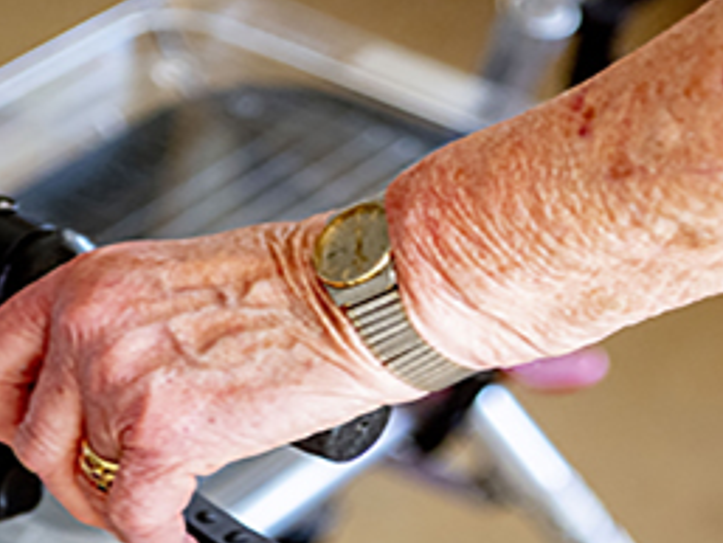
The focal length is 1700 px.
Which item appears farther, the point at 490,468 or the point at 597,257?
the point at 490,468

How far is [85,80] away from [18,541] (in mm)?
438

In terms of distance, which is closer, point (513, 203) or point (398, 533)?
point (513, 203)

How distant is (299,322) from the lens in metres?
0.53

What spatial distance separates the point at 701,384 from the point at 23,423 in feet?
4.57

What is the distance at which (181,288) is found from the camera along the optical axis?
0.54 meters

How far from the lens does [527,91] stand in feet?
3.61

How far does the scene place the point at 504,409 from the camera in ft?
3.41

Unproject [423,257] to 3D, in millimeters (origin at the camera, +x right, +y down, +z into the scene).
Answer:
(18, -4, 500)

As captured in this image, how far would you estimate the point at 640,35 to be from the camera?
227 cm

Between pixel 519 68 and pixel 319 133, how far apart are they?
0.13m

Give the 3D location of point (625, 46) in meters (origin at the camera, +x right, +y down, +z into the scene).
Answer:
(0.36, -0.31, 2.32)

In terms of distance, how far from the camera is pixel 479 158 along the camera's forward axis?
492mm

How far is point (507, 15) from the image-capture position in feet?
3.52

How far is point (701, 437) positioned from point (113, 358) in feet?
4.46

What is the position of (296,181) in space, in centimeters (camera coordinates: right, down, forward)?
(-4, -6, 105)

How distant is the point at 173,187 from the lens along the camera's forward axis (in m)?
1.06

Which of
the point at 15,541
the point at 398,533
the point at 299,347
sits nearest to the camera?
the point at 299,347

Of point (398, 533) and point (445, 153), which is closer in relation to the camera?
point (445, 153)

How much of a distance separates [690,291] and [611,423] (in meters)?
1.36

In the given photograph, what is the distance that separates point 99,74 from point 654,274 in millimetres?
724

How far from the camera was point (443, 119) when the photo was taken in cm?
109

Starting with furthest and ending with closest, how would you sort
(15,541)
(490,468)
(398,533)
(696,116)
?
(398,533)
(490,468)
(15,541)
(696,116)
